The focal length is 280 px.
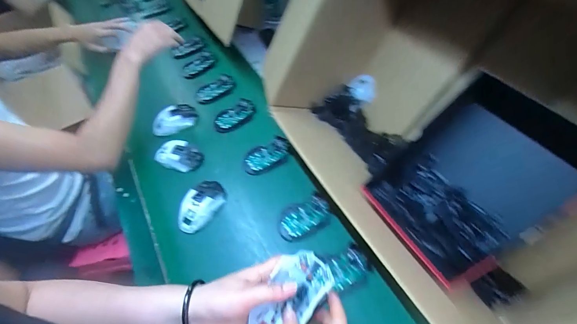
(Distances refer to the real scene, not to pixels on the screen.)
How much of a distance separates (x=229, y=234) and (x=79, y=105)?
71.1cm

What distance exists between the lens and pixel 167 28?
0.677m

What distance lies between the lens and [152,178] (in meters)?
0.671

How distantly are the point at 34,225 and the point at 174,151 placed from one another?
407 mm

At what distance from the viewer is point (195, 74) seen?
874 millimetres

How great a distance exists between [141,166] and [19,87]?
0.521 meters

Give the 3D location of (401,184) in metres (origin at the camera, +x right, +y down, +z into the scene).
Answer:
(0.187, 0.037, 0.462)

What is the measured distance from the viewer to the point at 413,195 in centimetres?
45.2

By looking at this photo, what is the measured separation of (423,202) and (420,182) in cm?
3.2

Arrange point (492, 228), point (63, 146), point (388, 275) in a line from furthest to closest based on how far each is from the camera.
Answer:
point (63, 146)
point (388, 275)
point (492, 228)

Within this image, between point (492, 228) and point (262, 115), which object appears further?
point (262, 115)

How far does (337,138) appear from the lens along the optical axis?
0.616m

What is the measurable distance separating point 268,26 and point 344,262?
0.760 metres

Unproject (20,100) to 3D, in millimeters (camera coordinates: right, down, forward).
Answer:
(-807, -187, 844)

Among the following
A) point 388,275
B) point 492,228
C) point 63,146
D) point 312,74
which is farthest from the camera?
point 312,74

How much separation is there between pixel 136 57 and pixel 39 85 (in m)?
0.498

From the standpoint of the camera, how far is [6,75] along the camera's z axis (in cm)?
83.7

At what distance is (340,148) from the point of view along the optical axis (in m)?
0.603

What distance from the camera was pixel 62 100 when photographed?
0.874m

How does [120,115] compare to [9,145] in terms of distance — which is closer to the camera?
[9,145]

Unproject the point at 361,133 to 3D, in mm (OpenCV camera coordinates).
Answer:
(154, -59, 592)

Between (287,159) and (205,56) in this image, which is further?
(205,56)

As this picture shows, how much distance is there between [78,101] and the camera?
88.6cm
